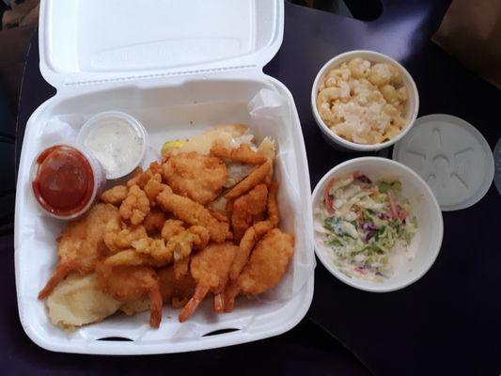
distance camera to the white paper cup of macaroni and cheese at 364,101 (inches): 20.4
depth reading for the clear plastic cup of cocktail sauce at 66,180 (inches): 19.7
Euclidean distance the fried clam at 164,248 to the clear plastic cup of cocktail sauce at 66,180 (inches): 3.6
3D distance between the fried shrimp at 82,244 and the white paper cup of coleslaw at 420,211 (inches): 10.3
the fried shrimp at 82,244 camera distance (inches): 19.9
the white paper cup of coleslaw at 420,211 camera distance (inches): 20.0
the fried clam at 164,248 camera depth (inches): 19.1
Distance (the white paper cup of macaroni and cheese at 364,101, pixel 263,194) (inches): 4.3
